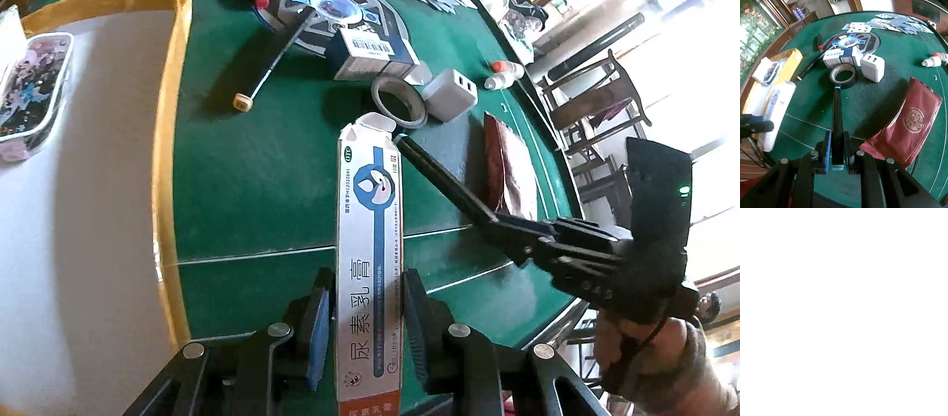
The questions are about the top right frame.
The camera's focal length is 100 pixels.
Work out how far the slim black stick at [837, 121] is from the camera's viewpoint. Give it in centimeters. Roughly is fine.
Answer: around 13 centimeters
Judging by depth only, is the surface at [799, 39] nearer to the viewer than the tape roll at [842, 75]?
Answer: nope
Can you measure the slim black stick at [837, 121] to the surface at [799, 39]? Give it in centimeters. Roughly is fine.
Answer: around 52 centimeters
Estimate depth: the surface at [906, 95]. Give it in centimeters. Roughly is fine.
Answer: around 14 centimeters
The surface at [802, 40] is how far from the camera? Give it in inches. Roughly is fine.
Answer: around 15 inches
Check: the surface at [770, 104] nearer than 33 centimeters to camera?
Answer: yep
